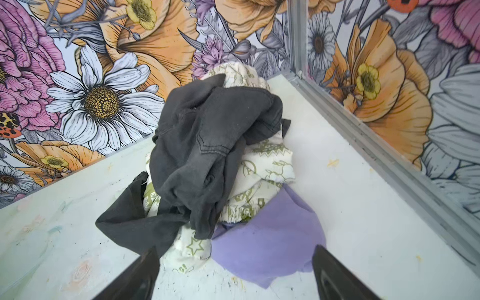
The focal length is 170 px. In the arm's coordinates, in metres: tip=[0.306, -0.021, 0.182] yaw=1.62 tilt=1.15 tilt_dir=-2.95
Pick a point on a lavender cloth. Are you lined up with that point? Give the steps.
Lavender cloth: at (264, 249)
Going straight down, the gripper lands at: (272, 278)
Error right in the image ≈ -0.004 m
Error up in the image ≈ 0.028 m
Image right, in the arm's axes = (cos(yaw), sin(yaw)) = (cos(1.62), sin(1.62)) = (-0.049, 0.999)
Image up, in the arm's axes = (-sin(yaw), cos(yaw)) = (-0.999, -0.049)
Move = error right × image right + error up × image up = -0.004 × (-0.049, 0.999) + 0.028 × (-0.999, -0.049) = (-0.028, -0.005) m
Goal = tip + move = (0.306, -0.021) + (-0.028, -0.005) = (0.278, -0.026) m
Distance to move = √((-0.028)² + (-0.005)²) = 0.028 m
Lined up (within 0.02 m)? 0.028 ≥ 0.02, so no
